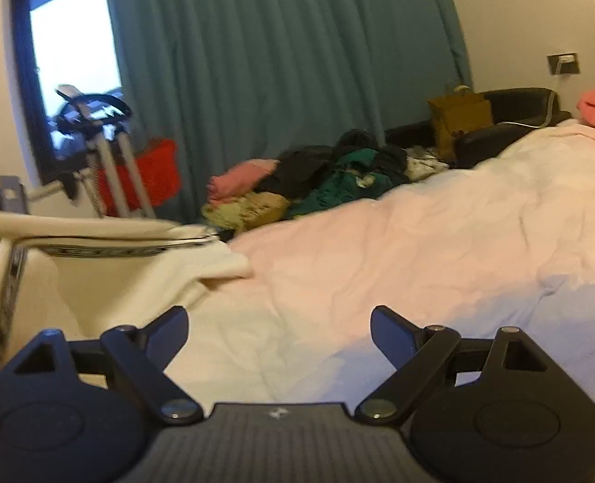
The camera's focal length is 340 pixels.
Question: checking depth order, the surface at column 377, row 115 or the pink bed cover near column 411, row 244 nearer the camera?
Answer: That would be the pink bed cover near column 411, row 244.

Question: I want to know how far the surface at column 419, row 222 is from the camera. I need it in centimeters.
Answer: The surface at column 419, row 222 sits about 33.9cm away.

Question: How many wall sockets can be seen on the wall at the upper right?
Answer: There is one wall socket.

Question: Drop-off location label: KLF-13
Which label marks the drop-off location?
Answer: KLF-13

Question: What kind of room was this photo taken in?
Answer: It was taken in a bedroom.

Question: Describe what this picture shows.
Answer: A black two-jawed gripper faces a bed with a pale pink, white and bluish cover, with a heap of clothes, a blue-green curtain and a dark armrest-like seat behind it.

